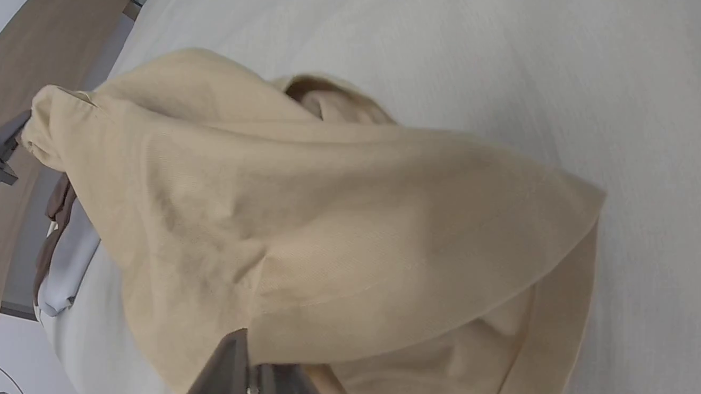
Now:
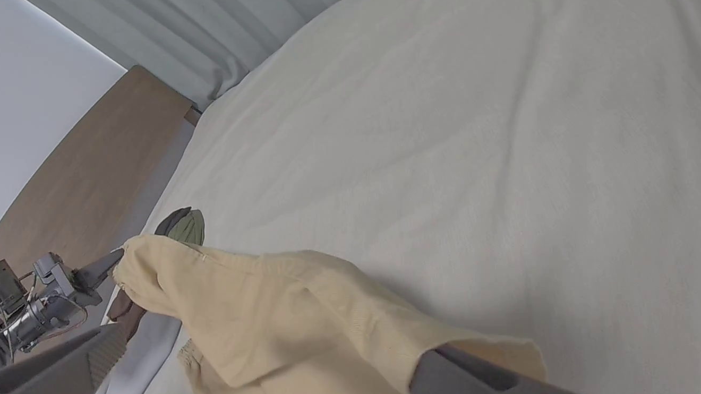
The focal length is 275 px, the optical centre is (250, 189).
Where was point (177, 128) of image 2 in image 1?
[115, 24]
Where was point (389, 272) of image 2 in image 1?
[328, 61]
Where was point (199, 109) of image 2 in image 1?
[139, 2]
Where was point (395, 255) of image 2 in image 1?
[336, 43]
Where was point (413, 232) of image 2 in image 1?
[356, 16]
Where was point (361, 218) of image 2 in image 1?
[296, 23]
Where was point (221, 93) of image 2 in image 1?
out of view
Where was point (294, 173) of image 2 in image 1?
[227, 13]
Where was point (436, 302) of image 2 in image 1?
[391, 75]
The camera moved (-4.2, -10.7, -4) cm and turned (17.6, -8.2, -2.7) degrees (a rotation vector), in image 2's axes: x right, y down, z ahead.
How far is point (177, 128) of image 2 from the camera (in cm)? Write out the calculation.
In image 1: (115, 24)
Lens distortion: too large to triangulate
Depth ≈ 140.0 cm
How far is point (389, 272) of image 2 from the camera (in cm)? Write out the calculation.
In image 1: (328, 61)
Lens distortion: too large to triangulate
Depth ≈ 23.2 cm
